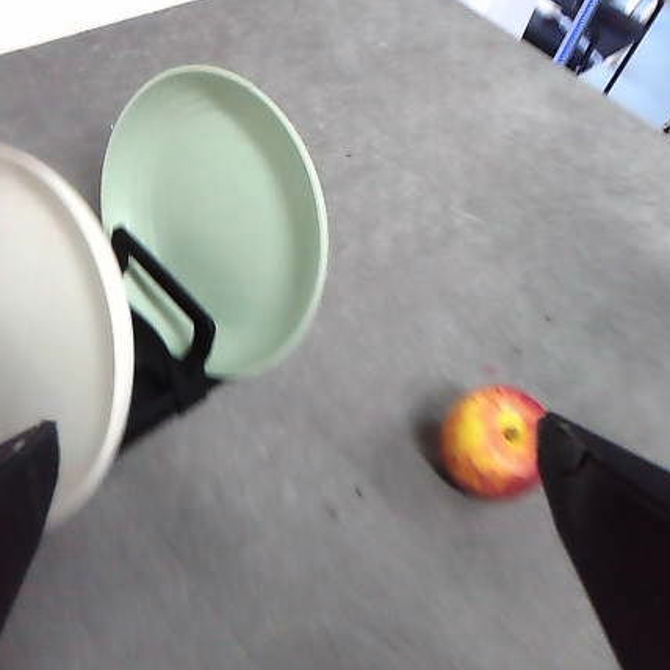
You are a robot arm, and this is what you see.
**In which direction and by how much should the end effector translate sideways to align with the pale green plate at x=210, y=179? [centimeters] Use signs: + is right.**
-6.1

**The pale green plate: still ahead of the fingertips after they advance 20 centimeters in the direction they face? True or false?**
true

**For alignment with the red apple, would you move the gripper left or right?**
right

